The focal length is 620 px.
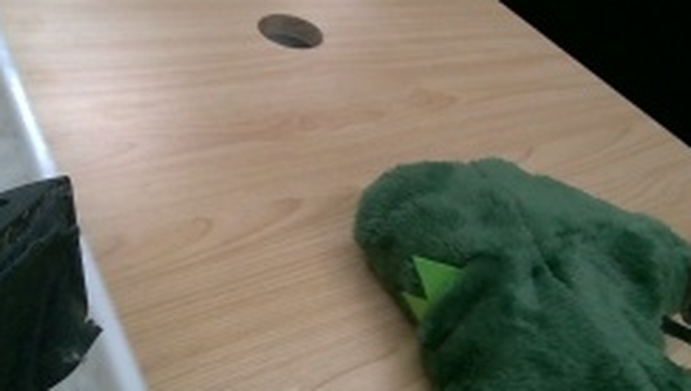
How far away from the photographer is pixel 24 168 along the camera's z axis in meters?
0.200

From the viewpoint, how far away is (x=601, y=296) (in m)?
0.250

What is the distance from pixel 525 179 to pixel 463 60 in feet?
0.742

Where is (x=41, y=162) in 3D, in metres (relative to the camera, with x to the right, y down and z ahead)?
(-0.092, -0.010, 0.182)

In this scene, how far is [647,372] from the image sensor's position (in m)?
0.227

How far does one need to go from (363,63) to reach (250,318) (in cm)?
24.5

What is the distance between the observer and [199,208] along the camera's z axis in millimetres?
300

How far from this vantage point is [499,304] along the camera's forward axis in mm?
240

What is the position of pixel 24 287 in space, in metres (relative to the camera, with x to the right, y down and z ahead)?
(-0.039, 0.011, 0.072)

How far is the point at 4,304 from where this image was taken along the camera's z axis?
2.69 inches

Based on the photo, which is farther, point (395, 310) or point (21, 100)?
point (395, 310)

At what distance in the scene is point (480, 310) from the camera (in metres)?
0.242

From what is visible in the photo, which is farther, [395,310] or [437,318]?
[395,310]

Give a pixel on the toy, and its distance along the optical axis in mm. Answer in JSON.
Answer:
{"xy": [525, 307], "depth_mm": 239}

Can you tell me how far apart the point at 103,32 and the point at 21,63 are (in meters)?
0.062

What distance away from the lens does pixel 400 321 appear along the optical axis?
282 millimetres

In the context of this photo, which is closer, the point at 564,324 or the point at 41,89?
the point at 564,324

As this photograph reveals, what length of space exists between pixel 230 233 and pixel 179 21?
203mm
